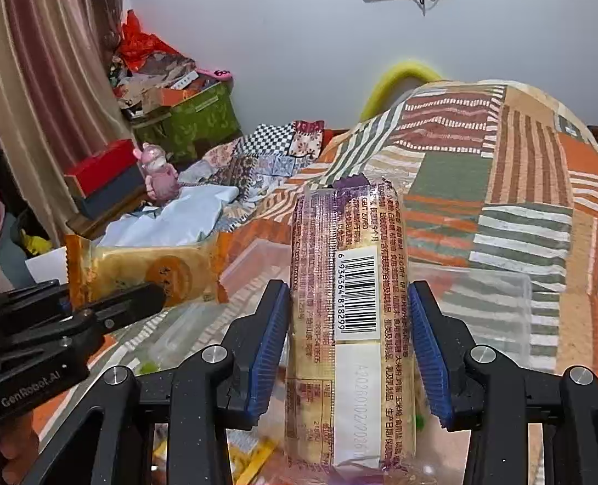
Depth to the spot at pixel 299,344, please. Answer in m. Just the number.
0.110
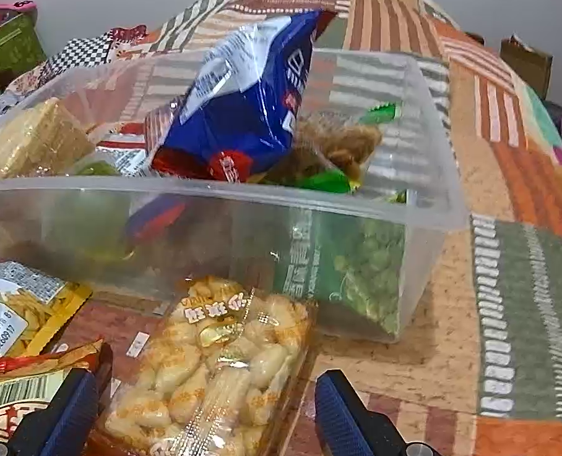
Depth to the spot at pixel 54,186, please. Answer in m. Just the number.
0.127
